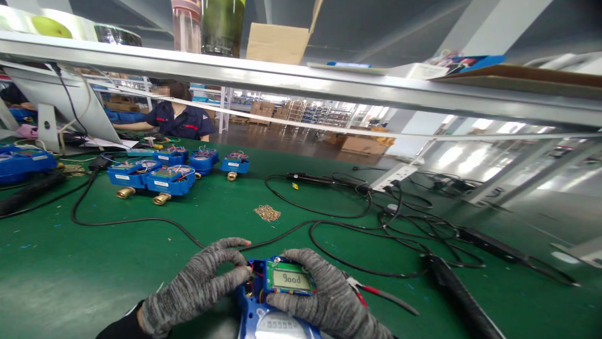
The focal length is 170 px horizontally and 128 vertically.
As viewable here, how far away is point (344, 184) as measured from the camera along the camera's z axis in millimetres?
852

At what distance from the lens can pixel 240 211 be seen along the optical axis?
1.567 ft

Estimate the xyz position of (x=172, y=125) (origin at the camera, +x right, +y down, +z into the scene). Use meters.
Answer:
(-1.046, -0.485, 1.172)

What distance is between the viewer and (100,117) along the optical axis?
1.636 ft

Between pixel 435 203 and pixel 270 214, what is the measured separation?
0.855 metres

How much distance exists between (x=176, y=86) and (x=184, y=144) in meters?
0.564

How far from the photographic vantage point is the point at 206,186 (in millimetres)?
567

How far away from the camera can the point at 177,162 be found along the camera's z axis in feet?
1.794

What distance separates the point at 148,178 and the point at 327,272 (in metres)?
0.504

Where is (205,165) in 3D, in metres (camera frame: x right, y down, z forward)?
(-0.376, -0.021, 0.596)

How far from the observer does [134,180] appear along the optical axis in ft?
1.246

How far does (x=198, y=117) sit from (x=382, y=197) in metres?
1.396

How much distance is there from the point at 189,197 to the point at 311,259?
45.4cm

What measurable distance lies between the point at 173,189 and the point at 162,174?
67 mm

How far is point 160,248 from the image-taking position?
11.28 inches

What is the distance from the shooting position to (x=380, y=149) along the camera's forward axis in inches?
288.47

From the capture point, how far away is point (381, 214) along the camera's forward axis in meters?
0.707

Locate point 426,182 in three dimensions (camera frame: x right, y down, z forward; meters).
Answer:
(0.746, 0.115, 1.310)
